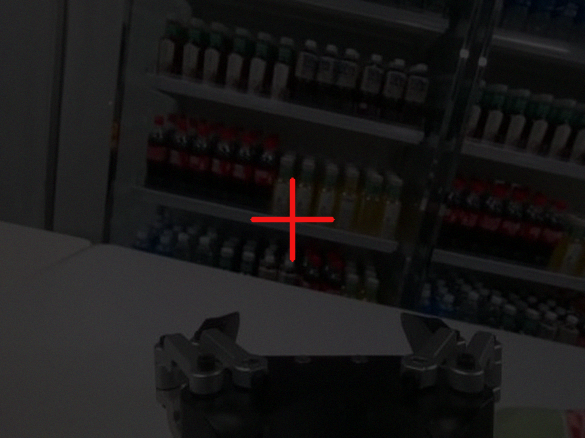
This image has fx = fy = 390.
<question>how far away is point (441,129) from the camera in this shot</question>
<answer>approximately 1.13 m</answer>
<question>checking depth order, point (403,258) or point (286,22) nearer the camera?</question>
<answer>point (403,258)</answer>
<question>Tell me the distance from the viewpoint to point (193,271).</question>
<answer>approximately 0.56 m</answer>
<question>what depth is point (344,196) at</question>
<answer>approximately 1.29 m</answer>
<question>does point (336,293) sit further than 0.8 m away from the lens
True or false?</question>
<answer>true</answer>
